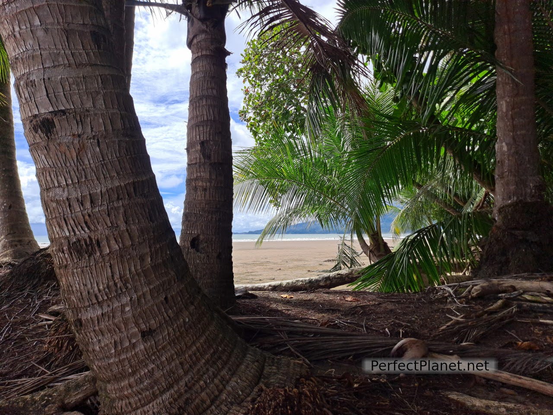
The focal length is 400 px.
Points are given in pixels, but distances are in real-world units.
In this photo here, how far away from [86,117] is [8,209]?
5537 millimetres

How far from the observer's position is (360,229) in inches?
249

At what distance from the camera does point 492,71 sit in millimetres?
4715

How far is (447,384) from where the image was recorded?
2.33 metres

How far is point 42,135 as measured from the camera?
1.83 m

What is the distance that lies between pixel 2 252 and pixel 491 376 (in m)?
6.67

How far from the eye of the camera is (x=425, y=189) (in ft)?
27.0

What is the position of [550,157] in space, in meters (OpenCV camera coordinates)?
(3.50, -0.64, 5.14)

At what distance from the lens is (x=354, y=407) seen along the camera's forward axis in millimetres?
1972

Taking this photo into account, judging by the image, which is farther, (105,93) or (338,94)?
(338,94)

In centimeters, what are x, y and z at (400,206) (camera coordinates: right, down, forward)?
(516, -3, 1680)

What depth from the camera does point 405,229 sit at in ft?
48.1

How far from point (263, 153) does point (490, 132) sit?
12.1 ft

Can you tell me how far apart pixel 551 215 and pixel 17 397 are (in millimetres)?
4490

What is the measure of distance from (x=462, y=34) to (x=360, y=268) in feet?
13.3

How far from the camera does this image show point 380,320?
3430 millimetres

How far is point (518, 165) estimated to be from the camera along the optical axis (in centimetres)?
406

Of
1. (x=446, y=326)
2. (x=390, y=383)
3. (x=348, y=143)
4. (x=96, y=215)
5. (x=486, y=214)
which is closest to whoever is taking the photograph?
(x=96, y=215)

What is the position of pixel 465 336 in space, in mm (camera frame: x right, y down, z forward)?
(1380, 939, 2943)

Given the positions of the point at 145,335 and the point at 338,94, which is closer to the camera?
the point at 145,335

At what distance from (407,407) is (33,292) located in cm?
314

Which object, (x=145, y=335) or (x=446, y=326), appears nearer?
(x=145, y=335)

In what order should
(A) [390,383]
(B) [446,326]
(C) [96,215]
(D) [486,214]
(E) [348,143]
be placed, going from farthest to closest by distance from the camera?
(E) [348,143]
(D) [486,214]
(B) [446,326]
(A) [390,383]
(C) [96,215]
